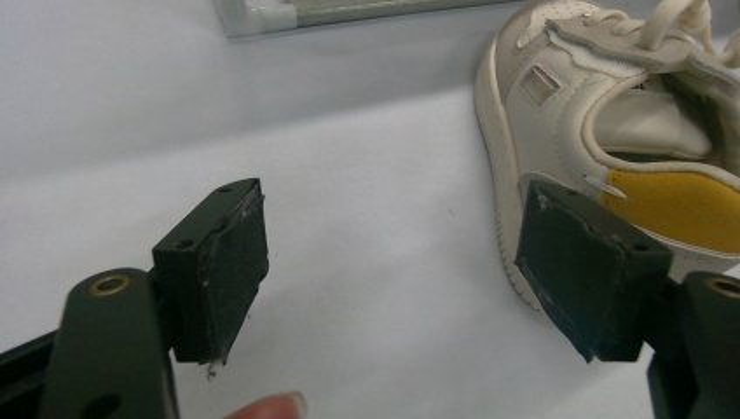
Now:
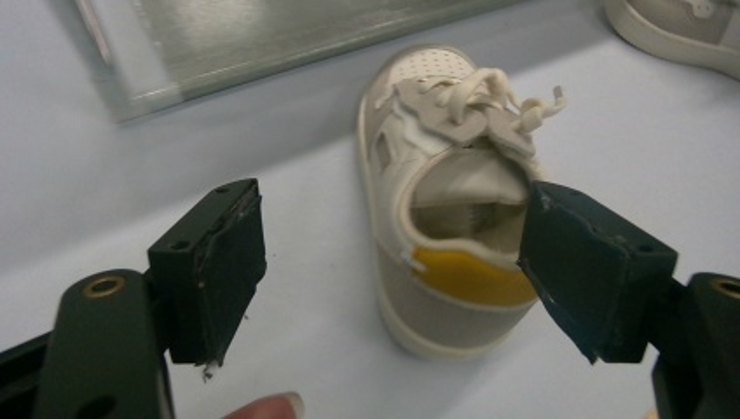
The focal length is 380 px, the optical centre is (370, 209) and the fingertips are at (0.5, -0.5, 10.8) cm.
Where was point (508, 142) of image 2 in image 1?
[718, 72]
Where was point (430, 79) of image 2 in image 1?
[595, 14]
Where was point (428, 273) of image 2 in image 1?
[625, 201]
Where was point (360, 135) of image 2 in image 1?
[488, 80]
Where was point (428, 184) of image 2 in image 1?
[604, 115]
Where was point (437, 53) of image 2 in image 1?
[579, 4]
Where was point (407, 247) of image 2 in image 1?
[597, 171]
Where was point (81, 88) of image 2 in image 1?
out of view
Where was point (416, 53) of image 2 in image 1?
[557, 2]
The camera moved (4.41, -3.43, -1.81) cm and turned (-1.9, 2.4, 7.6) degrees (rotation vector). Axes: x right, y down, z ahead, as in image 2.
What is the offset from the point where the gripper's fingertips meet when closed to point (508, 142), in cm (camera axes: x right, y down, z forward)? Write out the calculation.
Match in image 1: (718, 72)
Lens distortion: small
With the camera's turn undone = (718, 72) rotated by (1.9, -2.4, -7.6) degrees = (673, 20)
Disparity in x = 673 - 508 = 165 px
Pixels from centre = 673 - 370 = 303 px
Depth = (focal length * move right - pixels from centre * move ahead) / disparity = (380 * 4.41 - 303 * (-1.81)) / 165 = (1675.8 - (-548.43)) / 165 = 2224.23 / 165 = 13.5 cm
Right of the camera = (x - centre x) * depth / focal length = (508 - 370) * 13.5 / 380 = 4.9 cm
Down from the camera = (y - centre y) * depth / focal length = (142 - 209) * 13.5 / 380 = -2.4 cm
From the fingertips = (right, down, depth) - fingertips = (4.9, -2.4, 13.5) - (0.5, -0.5, 10.8) = (4.4, -1.9, 2.7) cm
Would the fingertips close on that exact spot? no
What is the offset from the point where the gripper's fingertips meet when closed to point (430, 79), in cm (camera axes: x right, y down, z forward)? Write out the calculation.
Match in image 1: (595, 14)
Lens distortion: small
With the camera's turn undone = (595, 14) rotated by (1.9, -2.4, -7.6) degrees = (550, -25)
Disparity in x = 550 - 430 = 120 px
Pixels from centre = 550 - 370 = 180 px
Depth = (focal length * move right - pixels from centre * move ahead) / disparity = (380 * 4.41 - 180 * (-1.81)) / 120 = (1675.8 - (-325.8)) / 120 = 2001.6 / 120 = 16.7 cm
Right of the camera = (x - centre x) * depth / focal length = (430 - 370) * 16.7 / 380 = 2.6 cm
Down from the camera = (y - centre y) * depth / focal length = (79 - 209) * 16.7 / 380 = -5.7 cm
From the fingertips = (right, down, depth) - fingertips = (2.6, -5.7, 16.7) - (0.5, -0.5, 10.8) = (2.1, -5.2, 5.9) cm
Would the fingertips close on that exact spot? no
